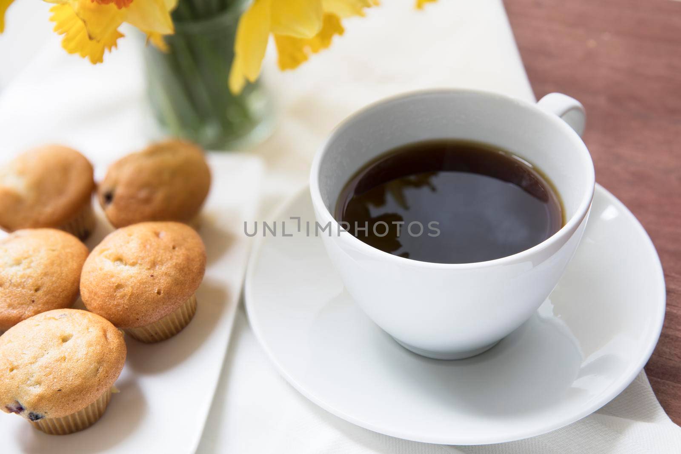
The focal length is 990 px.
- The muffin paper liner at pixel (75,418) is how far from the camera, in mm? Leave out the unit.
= 354
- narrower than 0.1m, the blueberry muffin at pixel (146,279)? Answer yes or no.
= yes
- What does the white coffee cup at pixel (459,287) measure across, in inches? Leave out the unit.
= 3.7
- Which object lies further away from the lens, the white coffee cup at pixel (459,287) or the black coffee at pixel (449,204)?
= black coffee
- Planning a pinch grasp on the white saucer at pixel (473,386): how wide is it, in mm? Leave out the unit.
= 143
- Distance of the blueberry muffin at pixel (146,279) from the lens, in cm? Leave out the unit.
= 37.4
